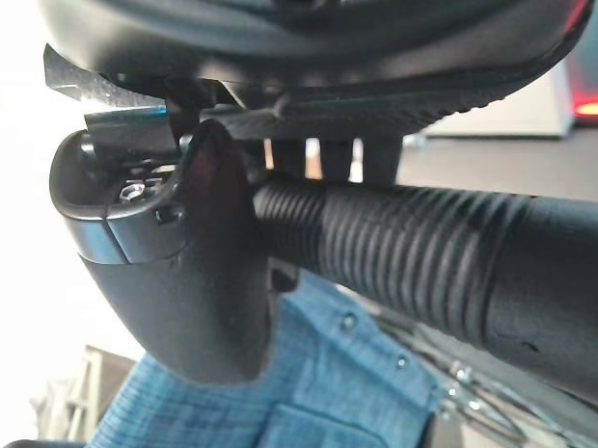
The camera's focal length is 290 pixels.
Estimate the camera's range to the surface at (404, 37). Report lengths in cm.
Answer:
4.4 cm
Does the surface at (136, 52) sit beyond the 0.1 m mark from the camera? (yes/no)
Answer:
No
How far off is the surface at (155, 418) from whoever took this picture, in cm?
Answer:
11.0 cm
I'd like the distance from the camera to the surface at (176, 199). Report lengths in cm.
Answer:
5.4 cm
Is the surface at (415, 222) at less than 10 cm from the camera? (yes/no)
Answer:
Yes
